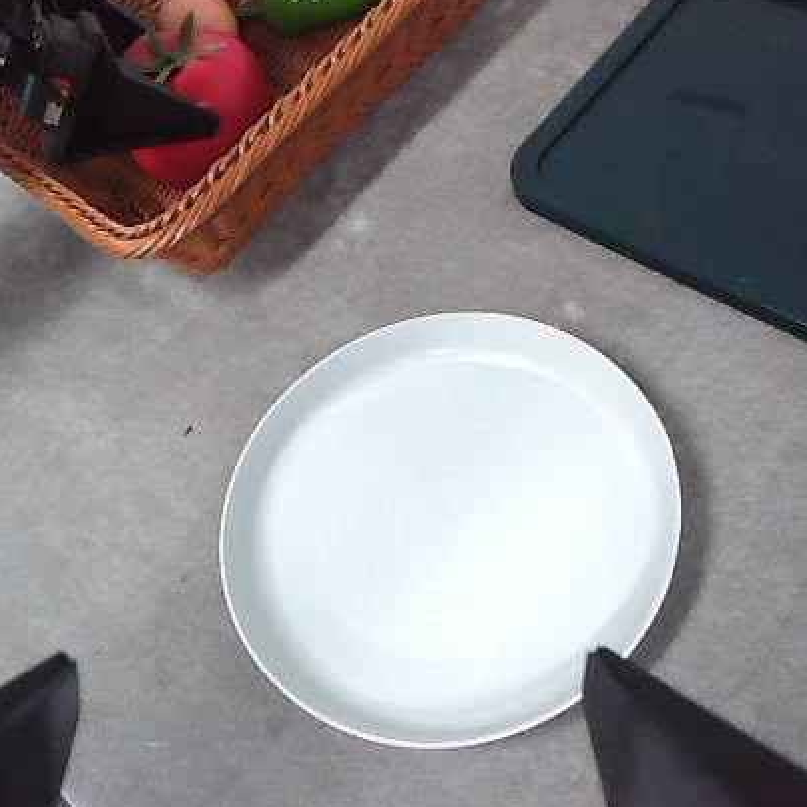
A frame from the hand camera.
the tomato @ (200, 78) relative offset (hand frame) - left 0.063 meters, then up 0.088 meters, then forward 0.371 meters
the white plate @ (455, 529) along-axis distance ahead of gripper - 0.228 meters
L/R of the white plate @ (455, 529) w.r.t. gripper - right
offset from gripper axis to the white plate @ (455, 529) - right 0.050 meters, then down 0.086 meters
